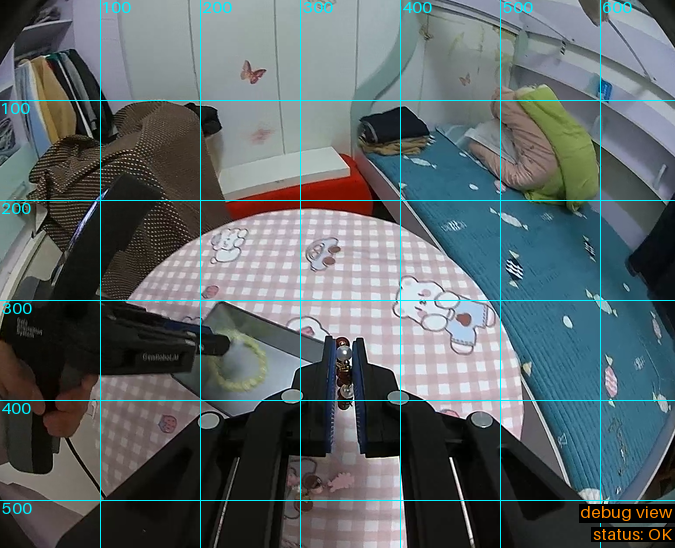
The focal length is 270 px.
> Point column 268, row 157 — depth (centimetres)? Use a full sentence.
In camera coordinates, point column 268, row 157 has a depth of 133.8 cm.
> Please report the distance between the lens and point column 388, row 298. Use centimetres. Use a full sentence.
Point column 388, row 298 sits 33.3 cm from the camera.
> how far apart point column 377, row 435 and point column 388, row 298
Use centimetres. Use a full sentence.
The segment joining point column 377, row 435 and point column 388, row 298 has a length of 27.1 cm.
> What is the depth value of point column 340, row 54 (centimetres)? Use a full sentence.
In this image, the depth of point column 340, row 54 is roughly 101.1 cm.
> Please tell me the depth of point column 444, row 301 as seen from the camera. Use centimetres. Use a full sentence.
The camera sees point column 444, row 301 at a depth of 32.4 cm.
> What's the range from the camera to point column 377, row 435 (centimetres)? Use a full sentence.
Point column 377, row 435 has a depth from the camera of 6.7 cm.
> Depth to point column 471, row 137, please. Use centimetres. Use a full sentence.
Point column 471, row 137 lies at roughly 115.1 cm from the camera.
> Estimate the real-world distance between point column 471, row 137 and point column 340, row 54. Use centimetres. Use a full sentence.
The real-world distance between point column 471, row 137 and point column 340, row 54 is approximately 79.0 cm.
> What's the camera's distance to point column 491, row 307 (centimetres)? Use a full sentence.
In camera coordinates, point column 491, row 307 has a depth of 31.2 cm.
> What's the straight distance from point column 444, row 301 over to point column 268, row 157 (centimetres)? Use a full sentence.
The straight-line distance between point column 444, row 301 and point column 268, row 157 is 131.8 cm.
